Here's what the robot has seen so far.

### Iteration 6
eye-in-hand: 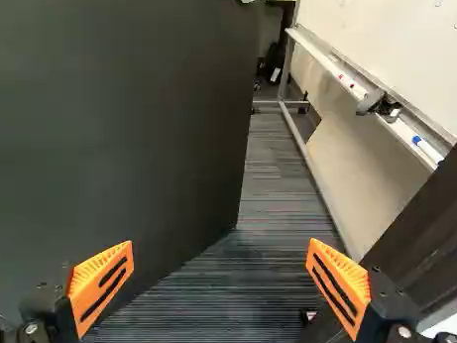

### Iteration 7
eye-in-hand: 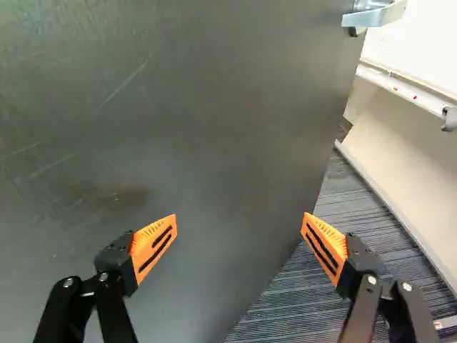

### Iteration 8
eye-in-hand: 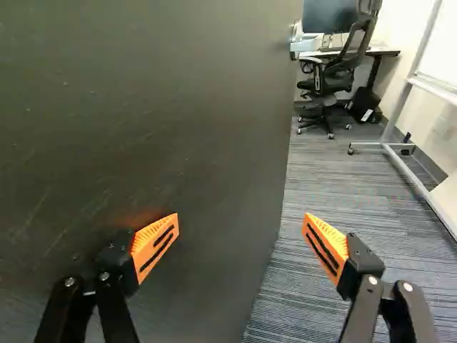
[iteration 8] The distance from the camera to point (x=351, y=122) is 2.269 meters.
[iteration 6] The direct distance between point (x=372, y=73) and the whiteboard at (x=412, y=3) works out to 0.242 meters.
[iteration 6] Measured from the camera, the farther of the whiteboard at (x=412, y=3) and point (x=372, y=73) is point (x=372, y=73).
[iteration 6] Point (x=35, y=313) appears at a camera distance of 0.094 meters.
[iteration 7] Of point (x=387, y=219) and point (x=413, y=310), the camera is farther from point (x=387, y=219).
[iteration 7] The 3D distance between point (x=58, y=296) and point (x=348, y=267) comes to 0.174 meters.
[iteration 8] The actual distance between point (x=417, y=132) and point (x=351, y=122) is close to 0.798 meters.
